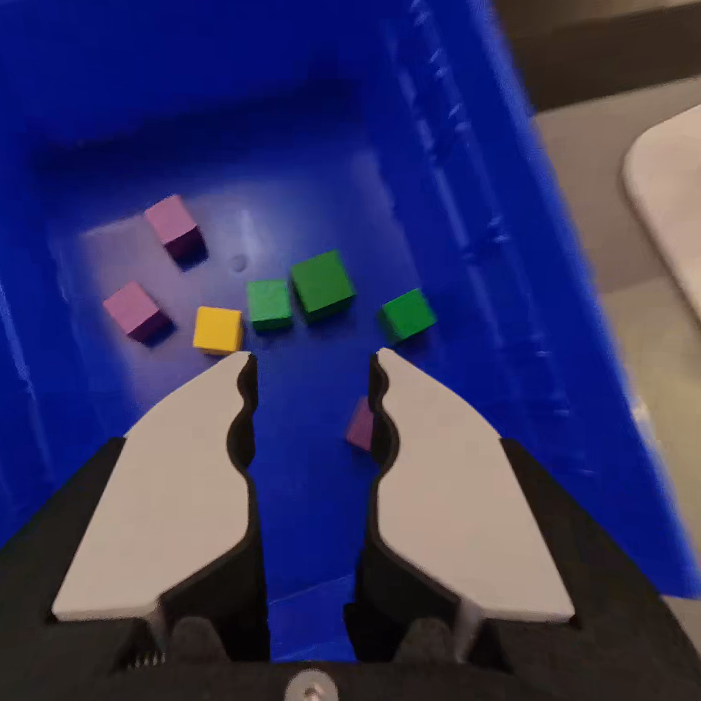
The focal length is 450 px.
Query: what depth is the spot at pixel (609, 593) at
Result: About 6.4 cm from the camera.
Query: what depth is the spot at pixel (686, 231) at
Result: About 28.0 cm from the camera.
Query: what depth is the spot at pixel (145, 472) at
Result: About 7.8 cm from the camera.
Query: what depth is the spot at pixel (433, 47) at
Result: About 19.2 cm from the camera.
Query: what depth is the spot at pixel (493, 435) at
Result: About 9.4 cm from the camera.
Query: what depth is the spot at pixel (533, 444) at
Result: About 19.5 cm from the camera.
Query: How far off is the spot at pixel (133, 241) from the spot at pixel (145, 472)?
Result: Around 19.3 cm.
